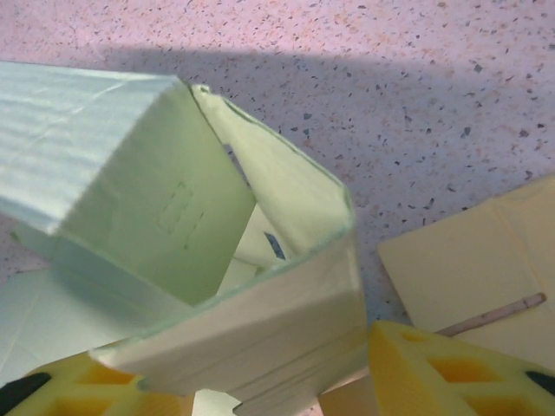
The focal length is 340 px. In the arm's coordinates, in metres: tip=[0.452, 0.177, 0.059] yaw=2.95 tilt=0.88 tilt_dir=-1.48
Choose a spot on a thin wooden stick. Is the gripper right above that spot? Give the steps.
Thin wooden stick: pixel (494, 315)
Going straight down, the gripper lands at: (320, 339)
Error right in the image: about 0.062 m
Error up in the image: about 0.007 m
Image right, in the arm's axes = (cos(yaw), sin(yaw)) = (cos(2.95), sin(2.95)) = (-0.982, 0.190)
Image up, in the arm's axes = (-sin(yaw), cos(yaw)) = (-0.190, -0.982)
Move = error right * image right + error up * image up = 0.062 * (-0.982, 0.190) + 0.007 * (-0.190, -0.982) = (-0.062, 0.005) m
New position = tip + move = (0.452, 0.177) + (-0.062, 0.005) = (0.390, 0.182) m
Distance to move = sqrt((-0.062)^2 + 0.005^2) = 0.062 m
Lined up (within 0.02 m)? 0.062 >= 0.02, so no
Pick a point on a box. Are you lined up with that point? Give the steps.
Box: pixel (468, 269)
Going straight down, the gripper lands at: (320, 339)
Error right in the image: about 0.057 m
Error up in the image: about 0.022 m
Image right, in the arm's axes = (cos(yaw), sin(yaw)) = (cos(2.95), sin(2.95)) = (-0.982, 0.190)
Image up, in the arm's axes = (-sin(yaw), cos(yaw)) = (-0.190, -0.982)
Move = error right * image right + error up * image up = 0.057 * (-0.982, 0.190) + 0.022 * (-0.190, -0.982) = (-0.060, -0.011) m
New position = tip + move = (0.452, 0.177) + (-0.060, -0.011) = (0.392, 0.166) m
Distance to move = sqrt((-0.060)^2 + (-0.011)^2) = 0.061 m
Lined up (within 0.02 m)? 0.061 >= 0.02, so no
